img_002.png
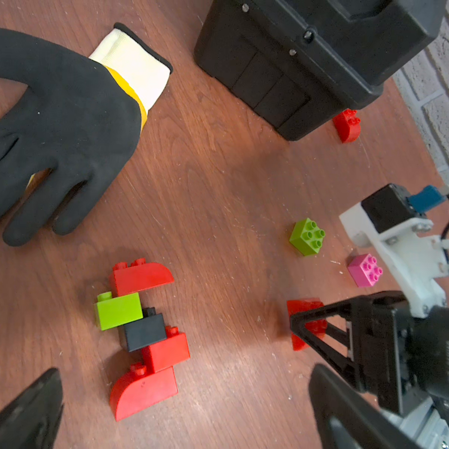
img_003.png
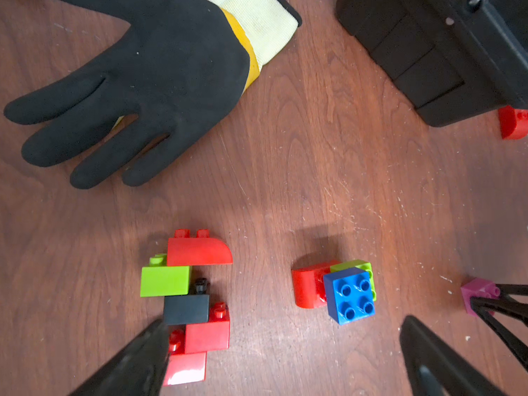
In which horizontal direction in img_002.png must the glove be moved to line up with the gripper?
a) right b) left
a
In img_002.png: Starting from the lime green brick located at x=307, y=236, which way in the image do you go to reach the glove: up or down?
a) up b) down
a
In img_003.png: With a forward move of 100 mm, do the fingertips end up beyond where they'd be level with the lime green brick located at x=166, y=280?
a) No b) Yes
b
